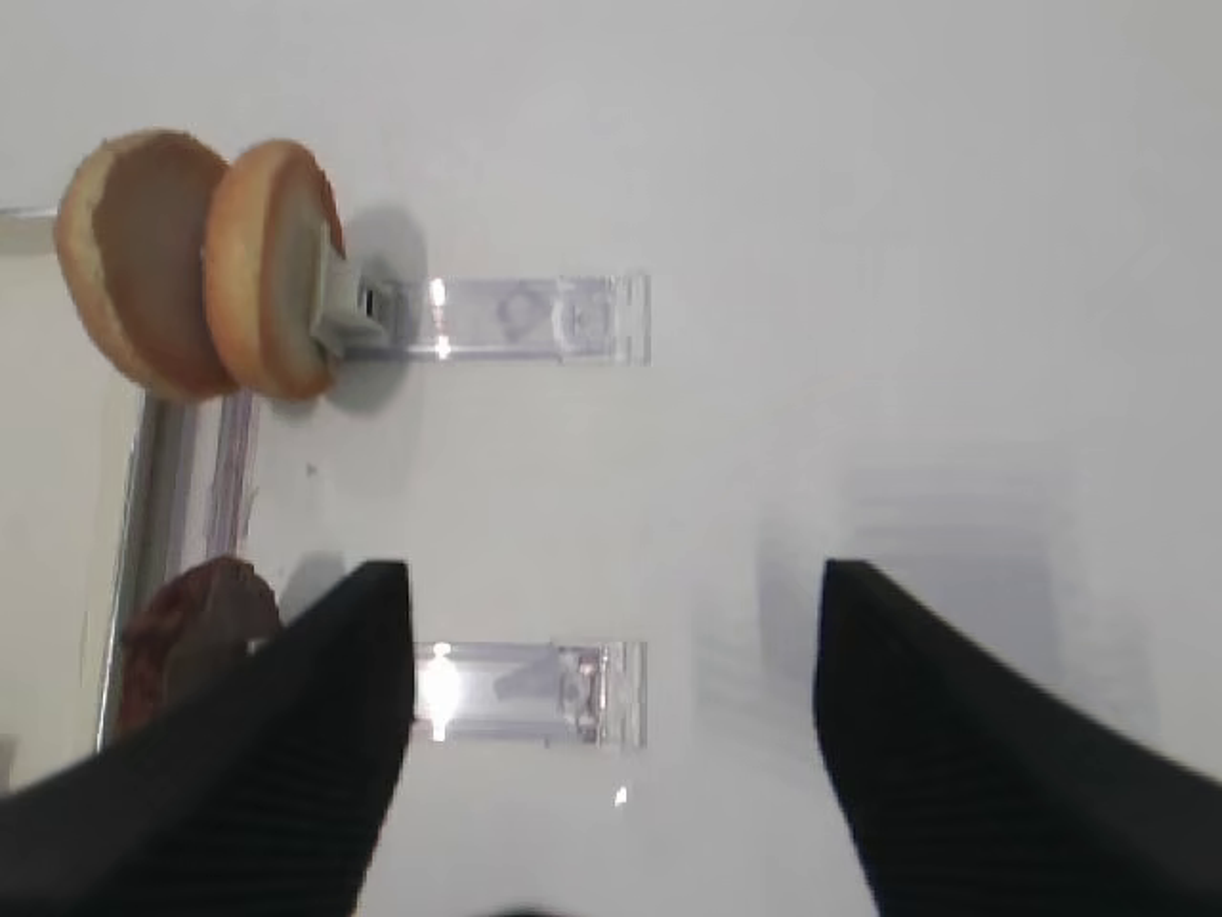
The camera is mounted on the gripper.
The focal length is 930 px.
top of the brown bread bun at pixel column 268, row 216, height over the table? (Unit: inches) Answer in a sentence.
Its top is 4 in up.
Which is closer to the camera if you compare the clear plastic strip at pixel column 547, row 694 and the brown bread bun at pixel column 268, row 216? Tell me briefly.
the brown bread bun
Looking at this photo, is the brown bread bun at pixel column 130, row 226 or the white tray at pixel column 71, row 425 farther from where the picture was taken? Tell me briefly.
The white tray, by depth.
